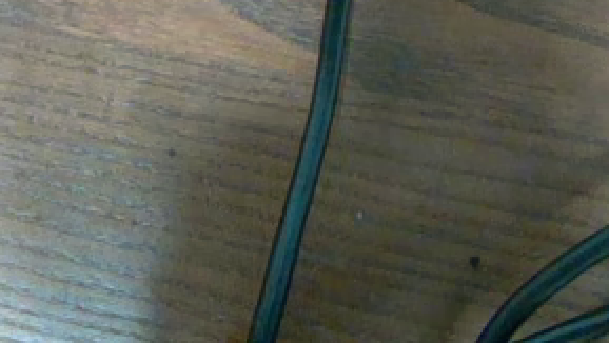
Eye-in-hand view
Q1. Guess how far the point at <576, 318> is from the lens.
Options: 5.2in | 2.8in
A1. 5.2in

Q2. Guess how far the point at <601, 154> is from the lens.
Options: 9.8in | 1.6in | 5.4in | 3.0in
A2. 5.4in

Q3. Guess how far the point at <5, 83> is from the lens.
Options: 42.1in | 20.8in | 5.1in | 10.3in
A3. 5.1in

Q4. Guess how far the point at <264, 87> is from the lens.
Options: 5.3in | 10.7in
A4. 5.3in

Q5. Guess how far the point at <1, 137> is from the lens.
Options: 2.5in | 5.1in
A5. 5.1in

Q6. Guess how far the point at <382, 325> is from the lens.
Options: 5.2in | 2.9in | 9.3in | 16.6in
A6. 5.2in

